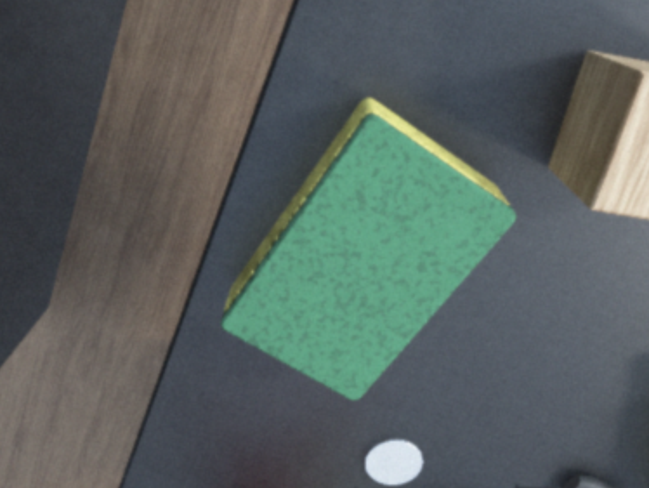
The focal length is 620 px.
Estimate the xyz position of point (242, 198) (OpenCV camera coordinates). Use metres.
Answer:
(-0.030, -0.016, 0.224)

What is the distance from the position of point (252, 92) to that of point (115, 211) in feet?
0.976

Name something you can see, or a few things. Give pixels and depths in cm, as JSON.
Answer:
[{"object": "coin", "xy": [393, 461], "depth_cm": 27.3}, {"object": "sponge", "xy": [365, 252], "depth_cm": 20.2}]

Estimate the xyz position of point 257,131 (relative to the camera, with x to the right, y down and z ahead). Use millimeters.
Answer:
(-23, -39, 213)

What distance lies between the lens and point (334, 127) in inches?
8.37

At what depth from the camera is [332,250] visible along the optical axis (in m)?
0.202

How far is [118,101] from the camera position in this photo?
0.932 m

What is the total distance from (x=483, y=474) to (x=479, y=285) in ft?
0.318

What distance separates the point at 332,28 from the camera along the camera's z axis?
0.653 feet

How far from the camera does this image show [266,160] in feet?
0.715

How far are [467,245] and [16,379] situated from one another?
3.788 ft

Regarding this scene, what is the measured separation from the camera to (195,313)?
0.245 m

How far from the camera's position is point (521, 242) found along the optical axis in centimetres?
23.0

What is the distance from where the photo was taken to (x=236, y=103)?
3.055 ft
